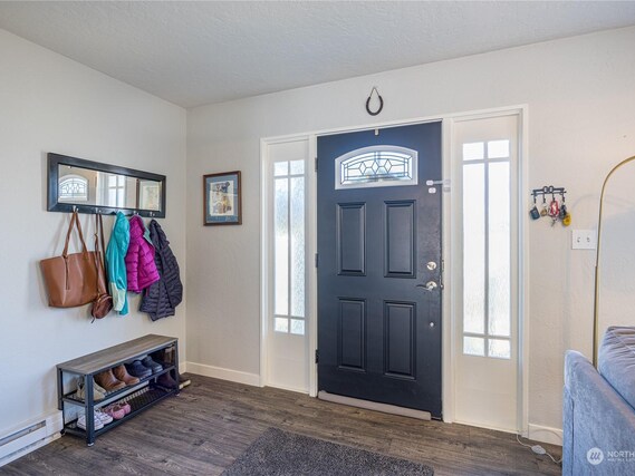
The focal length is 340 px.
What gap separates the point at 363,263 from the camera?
2641 millimetres

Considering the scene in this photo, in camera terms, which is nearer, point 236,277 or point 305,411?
point 305,411

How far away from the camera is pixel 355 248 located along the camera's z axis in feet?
8.74

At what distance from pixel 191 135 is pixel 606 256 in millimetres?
3452

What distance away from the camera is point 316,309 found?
2793mm

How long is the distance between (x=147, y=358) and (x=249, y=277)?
1036mm

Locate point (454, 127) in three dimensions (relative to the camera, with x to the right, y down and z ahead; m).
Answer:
(0.99, -0.80, 2.44)

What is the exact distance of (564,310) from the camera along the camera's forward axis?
217 centimetres

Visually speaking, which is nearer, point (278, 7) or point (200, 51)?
point (278, 7)

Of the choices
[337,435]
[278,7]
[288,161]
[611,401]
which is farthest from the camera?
[288,161]

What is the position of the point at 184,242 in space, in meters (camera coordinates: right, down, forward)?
(-1.32, 0.04, 3.31)

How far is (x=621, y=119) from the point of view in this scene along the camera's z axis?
207 centimetres

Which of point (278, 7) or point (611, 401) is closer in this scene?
point (611, 401)

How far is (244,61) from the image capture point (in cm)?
241

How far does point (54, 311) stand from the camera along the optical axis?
88.2 inches

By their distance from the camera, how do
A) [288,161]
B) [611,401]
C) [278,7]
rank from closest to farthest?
[611,401] → [278,7] → [288,161]

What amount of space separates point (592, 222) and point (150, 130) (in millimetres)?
3413

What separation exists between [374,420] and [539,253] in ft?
5.28

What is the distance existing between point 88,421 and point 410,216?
8.32 feet

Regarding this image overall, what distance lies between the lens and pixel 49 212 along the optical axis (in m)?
2.22

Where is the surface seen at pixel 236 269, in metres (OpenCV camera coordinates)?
(-0.75, 0.29, 3.08)

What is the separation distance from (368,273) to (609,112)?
1.83 meters

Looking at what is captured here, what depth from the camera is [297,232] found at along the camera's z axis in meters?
2.91
